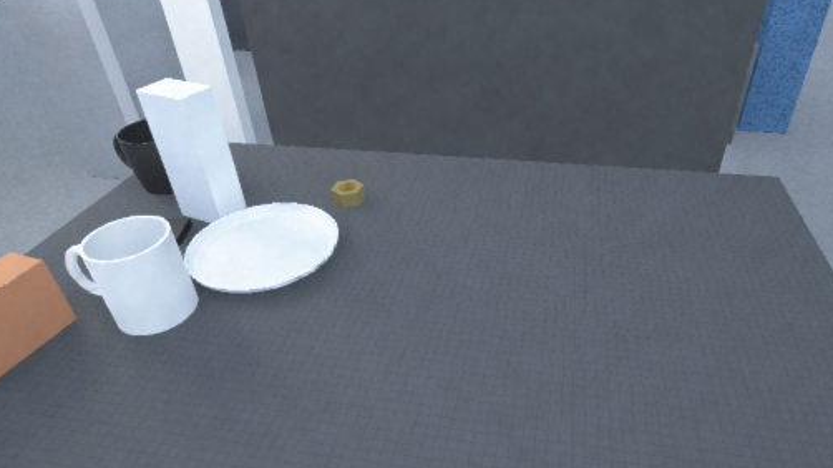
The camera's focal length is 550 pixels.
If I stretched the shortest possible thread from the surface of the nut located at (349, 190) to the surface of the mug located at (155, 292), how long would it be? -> 21.5 cm.
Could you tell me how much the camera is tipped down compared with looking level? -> 35 deg.
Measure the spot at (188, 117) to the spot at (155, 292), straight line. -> 21.3 cm.
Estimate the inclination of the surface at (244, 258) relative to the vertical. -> 90 deg.
